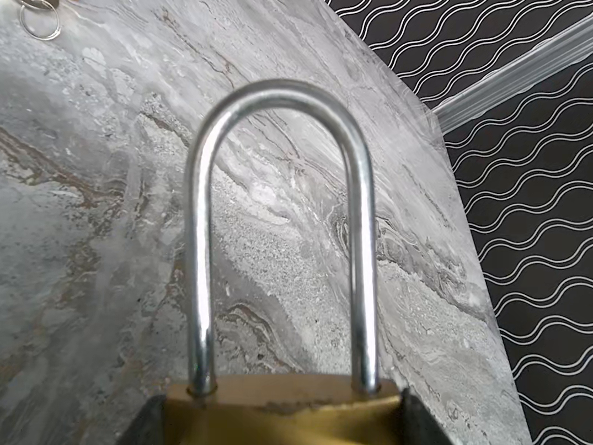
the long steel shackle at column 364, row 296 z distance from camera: 88 millimeters
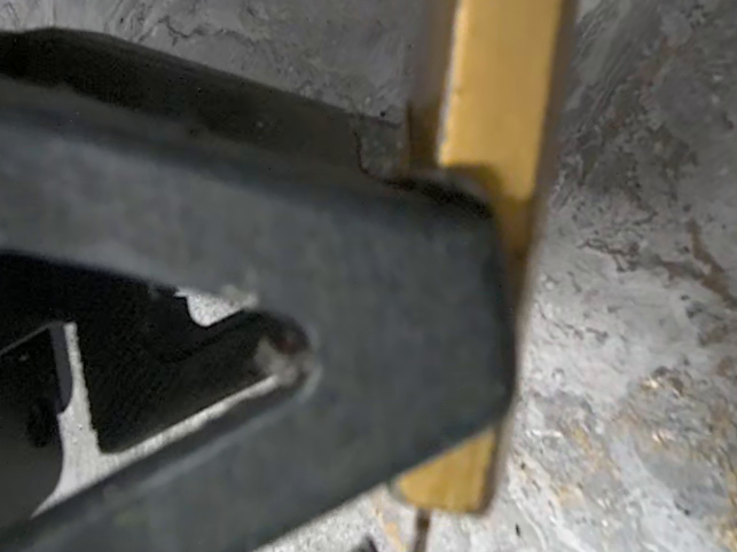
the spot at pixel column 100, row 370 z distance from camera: 136 millimeters
